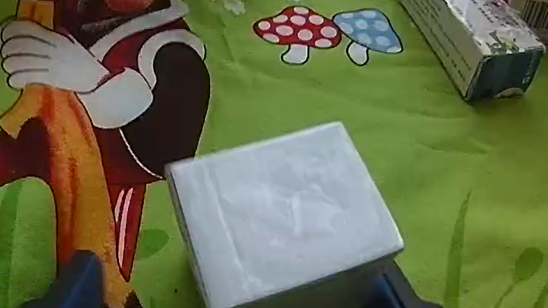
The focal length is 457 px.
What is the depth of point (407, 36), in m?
0.190
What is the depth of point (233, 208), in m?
0.088
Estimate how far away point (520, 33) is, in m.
0.151
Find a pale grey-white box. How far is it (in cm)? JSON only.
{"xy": [286, 234], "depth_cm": 8.4}
